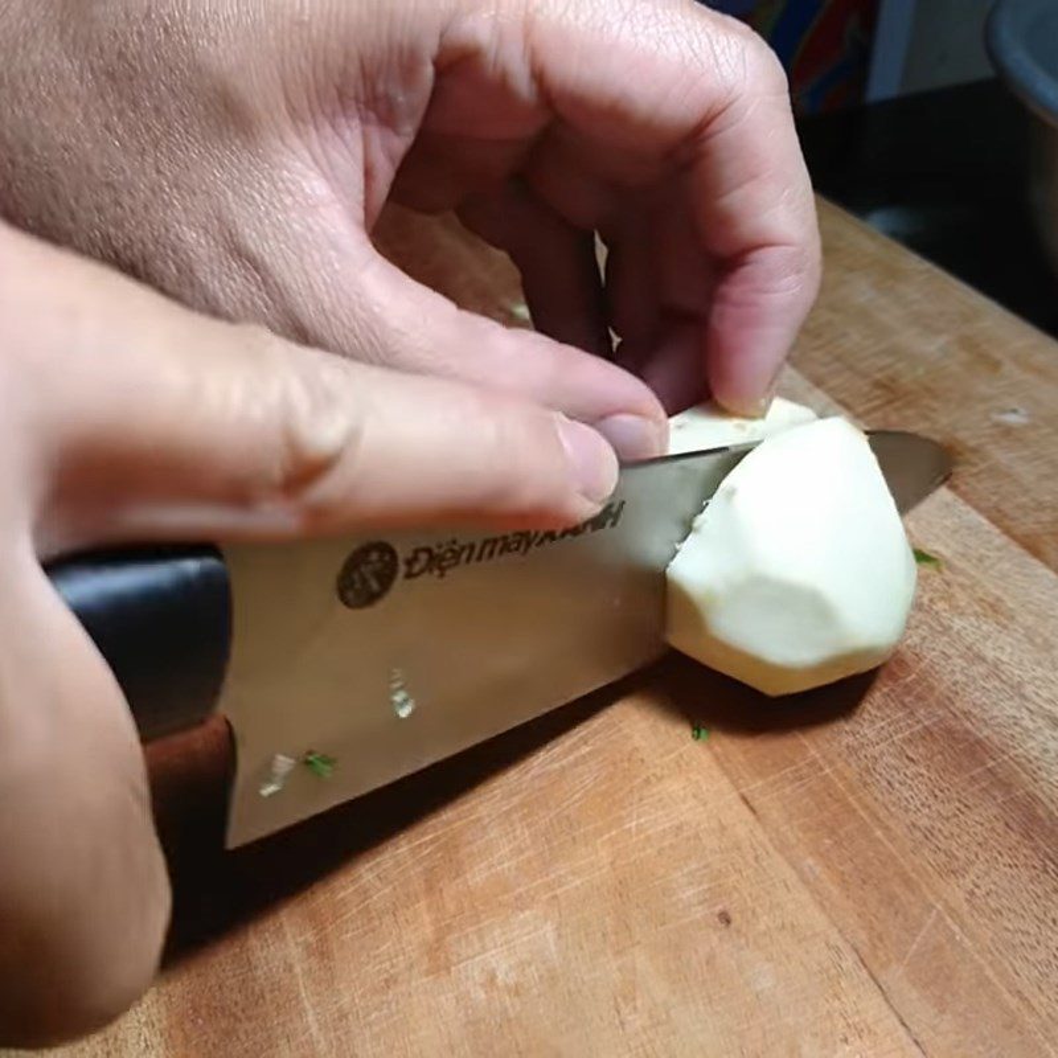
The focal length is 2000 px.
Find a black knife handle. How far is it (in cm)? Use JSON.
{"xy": [155, 627], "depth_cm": 30.7}
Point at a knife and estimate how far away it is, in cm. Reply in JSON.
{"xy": [398, 630], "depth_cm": 35.5}
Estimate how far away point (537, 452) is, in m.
0.328
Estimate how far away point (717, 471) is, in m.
0.393
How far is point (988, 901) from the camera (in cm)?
36.7
